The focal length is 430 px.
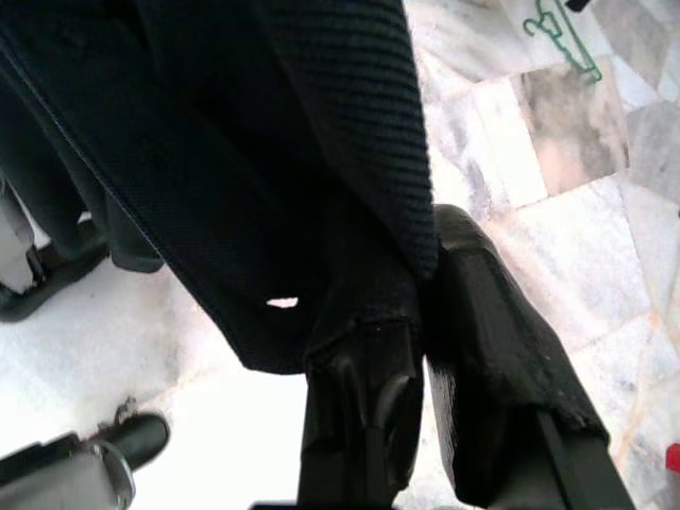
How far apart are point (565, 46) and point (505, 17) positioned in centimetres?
18.3

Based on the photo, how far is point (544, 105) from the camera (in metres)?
1.02

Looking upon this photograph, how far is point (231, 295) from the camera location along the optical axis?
0.10 m

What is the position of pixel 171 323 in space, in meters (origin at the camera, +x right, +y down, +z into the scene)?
(-0.264, 0.113, 0.658)

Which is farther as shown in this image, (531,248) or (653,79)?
(653,79)

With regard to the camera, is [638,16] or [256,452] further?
[638,16]

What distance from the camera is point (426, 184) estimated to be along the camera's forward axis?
0.06 meters

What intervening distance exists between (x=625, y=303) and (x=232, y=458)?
33.83 inches

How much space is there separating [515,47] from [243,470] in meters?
1.07

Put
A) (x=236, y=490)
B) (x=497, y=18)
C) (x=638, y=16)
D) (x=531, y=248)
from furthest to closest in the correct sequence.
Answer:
(x=638, y=16) > (x=497, y=18) > (x=531, y=248) > (x=236, y=490)

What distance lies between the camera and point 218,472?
623 mm

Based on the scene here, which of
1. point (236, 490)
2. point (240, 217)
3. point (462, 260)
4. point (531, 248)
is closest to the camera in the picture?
point (462, 260)

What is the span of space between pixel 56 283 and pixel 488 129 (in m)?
0.86

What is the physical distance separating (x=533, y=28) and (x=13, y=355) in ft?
4.16

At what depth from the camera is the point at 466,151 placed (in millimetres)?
911

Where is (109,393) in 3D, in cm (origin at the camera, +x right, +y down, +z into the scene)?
(-33.4, 20.5, 61.0)

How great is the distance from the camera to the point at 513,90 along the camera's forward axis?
1.00m

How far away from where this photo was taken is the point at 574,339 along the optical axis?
87.6 cm

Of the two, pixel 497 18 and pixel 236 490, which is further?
pixel 497 18

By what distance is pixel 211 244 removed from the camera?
0.10m

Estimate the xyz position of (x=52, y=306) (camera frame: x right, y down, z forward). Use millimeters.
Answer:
(-419, 82, 614)

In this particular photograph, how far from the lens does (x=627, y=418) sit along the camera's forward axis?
2.849ft

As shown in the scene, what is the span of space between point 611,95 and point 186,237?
4.275 ft
